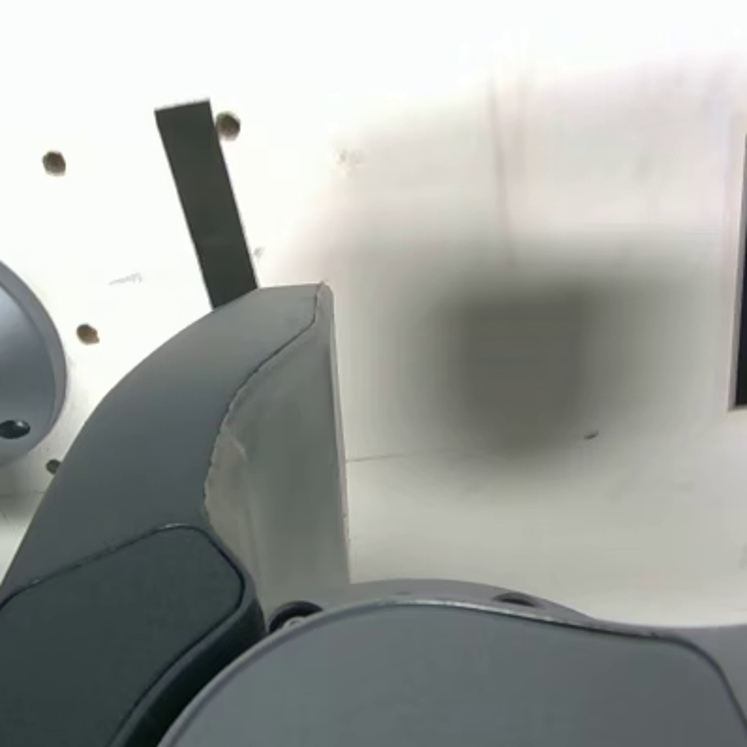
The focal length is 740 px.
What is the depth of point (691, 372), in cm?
27.5
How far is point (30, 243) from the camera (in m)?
0.272
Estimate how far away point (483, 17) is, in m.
0.226
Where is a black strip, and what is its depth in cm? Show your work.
Location: (184, 124)
Edge pixels: (185, 209), (234, 195)
Size in pixels = √((234 − 185)² + (209 − 195)²) = 51 px
Real size ≈ 1.8 cm
Distance = focal length × real size ÷ size in pixels = 740 × 1.8 ÷ 51 = 26.1 cm
